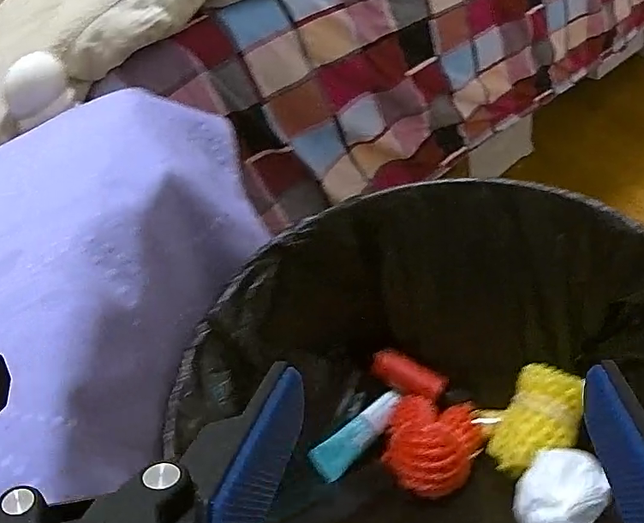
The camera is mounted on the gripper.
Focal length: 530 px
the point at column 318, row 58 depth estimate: 56.2cm
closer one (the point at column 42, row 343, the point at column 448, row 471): the point at column 42, row 343
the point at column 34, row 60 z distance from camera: 36.6cm
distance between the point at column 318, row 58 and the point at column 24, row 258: 41.8cm
